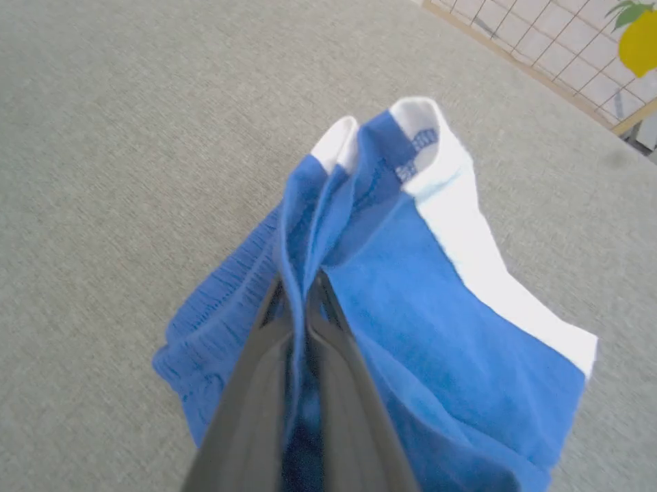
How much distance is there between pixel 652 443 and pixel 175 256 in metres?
0.26

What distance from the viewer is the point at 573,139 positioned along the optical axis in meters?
0.25

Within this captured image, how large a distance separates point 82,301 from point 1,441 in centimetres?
7.0

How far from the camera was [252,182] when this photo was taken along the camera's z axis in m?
0.18

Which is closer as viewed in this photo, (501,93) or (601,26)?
(501,93)

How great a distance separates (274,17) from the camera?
231mm

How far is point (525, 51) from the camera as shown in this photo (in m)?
0.69

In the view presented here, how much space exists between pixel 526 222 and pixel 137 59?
0.842 ft

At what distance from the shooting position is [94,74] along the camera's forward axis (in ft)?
0.62

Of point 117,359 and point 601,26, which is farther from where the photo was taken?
point 601,26

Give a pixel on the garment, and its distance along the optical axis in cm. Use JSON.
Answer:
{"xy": [438, 321], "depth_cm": 15.5}

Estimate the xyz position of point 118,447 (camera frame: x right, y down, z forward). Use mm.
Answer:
(-92, 90, 137)

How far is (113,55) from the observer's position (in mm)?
196

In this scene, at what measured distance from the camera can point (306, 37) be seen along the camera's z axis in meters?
0.23

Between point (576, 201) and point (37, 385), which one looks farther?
point (576, 201)

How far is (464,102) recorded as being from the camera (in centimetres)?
23.7

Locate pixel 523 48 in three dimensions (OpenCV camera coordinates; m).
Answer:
(0.375, -0.382, 0.687)

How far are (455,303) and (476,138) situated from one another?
0.384ft
